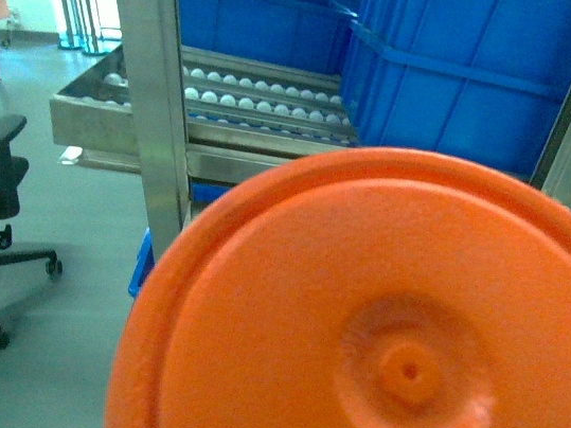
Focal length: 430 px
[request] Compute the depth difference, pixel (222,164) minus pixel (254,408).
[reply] Pixel (222,164) is 56.9 cm farther back.
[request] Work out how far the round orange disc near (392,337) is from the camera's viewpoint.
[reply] It's 7.0 cm away.
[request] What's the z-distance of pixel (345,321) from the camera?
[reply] About 6.9 cm.
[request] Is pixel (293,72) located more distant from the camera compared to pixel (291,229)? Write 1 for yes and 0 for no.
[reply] 1
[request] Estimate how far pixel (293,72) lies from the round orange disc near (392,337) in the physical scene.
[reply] Roughly 107.2 cm in a straight line.
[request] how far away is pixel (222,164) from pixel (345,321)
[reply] Around 58.2 cm.
